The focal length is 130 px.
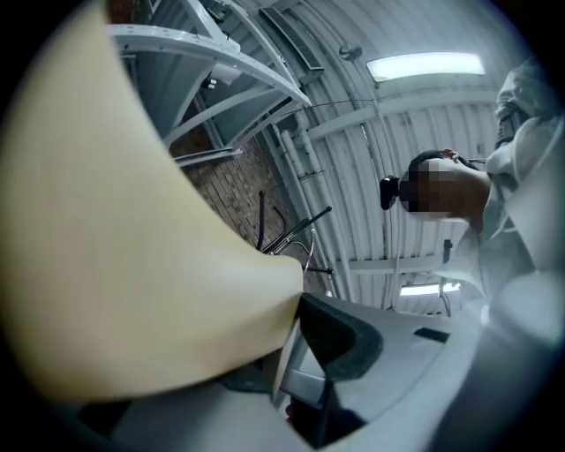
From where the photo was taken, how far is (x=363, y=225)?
1664 millimetres

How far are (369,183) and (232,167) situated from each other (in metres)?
1.459

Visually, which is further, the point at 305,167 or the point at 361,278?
the point at 361,278

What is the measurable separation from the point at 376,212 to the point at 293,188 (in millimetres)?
1088

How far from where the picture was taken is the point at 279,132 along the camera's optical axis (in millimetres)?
1167

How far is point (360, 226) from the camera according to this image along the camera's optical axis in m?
1.689

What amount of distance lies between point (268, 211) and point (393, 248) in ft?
5.830

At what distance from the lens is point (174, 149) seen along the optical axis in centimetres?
58.8

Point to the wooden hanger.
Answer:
(107, 266)

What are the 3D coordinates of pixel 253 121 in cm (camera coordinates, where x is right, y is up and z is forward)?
(-16.6, 59.7, 61.7)

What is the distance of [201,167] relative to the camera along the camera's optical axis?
735mm

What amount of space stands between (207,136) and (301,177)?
0.914 m

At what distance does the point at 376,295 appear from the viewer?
2.137m

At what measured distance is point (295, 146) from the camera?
1345 millimetres

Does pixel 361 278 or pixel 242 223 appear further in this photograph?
pixel 361 278

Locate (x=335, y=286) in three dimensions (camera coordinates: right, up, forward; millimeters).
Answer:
(850, -950, 1999)

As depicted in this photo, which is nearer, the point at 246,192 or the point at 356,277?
the point at 246,192

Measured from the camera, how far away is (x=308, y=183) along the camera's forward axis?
1335 mm
